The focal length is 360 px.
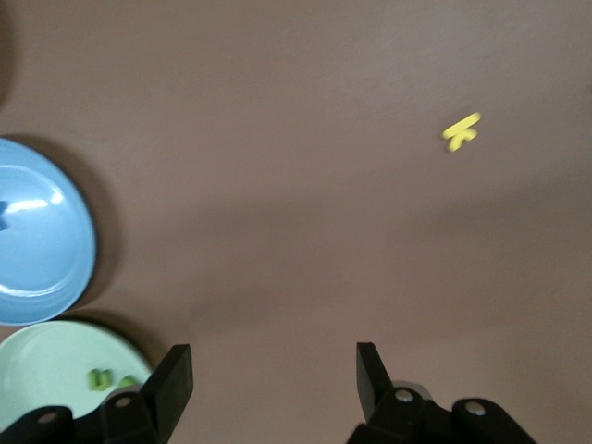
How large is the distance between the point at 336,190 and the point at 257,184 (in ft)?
0.261

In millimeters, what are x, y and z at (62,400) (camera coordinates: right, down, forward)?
(-284, 213, 427)

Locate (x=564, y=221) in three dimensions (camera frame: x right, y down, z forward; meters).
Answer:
(0.271, -0.002, 0.359)

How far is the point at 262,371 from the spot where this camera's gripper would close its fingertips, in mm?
273

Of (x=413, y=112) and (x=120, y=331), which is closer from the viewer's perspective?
(x=413, y=112)

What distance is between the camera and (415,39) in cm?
32.7

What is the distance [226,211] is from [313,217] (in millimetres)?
90

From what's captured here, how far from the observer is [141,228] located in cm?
37.8

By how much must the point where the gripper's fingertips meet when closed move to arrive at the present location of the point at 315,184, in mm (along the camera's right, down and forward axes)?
(29, -99, 196)

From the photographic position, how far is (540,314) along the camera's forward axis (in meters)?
0.383

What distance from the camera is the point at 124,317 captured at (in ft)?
1.322

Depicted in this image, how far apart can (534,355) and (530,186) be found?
192 mm

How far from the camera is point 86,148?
0.361 metres

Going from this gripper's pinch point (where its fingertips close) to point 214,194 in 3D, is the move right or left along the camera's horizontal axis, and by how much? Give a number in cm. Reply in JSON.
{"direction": "left", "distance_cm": 7.5}

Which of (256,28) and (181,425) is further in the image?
(181,425)

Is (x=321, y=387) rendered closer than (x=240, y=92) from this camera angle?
No

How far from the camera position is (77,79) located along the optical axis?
34.6 cm

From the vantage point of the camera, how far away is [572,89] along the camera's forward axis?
13.03 inches

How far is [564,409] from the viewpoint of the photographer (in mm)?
409

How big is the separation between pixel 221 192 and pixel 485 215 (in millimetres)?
269

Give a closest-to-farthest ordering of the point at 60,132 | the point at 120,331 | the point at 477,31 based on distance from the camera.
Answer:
the point at 477,31 → the point at 60,132 → the point at 120,331

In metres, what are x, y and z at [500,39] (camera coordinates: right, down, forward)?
(0.185, -0.168, 0.324)

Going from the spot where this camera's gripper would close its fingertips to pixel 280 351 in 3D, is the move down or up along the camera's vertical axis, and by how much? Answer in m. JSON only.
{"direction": "down", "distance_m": 0.085}

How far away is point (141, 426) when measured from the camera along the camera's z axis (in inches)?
3.61

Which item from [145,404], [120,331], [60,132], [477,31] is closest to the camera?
[145,404]

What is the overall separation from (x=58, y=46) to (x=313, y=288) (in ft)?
1.135

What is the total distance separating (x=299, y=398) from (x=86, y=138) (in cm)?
36.7
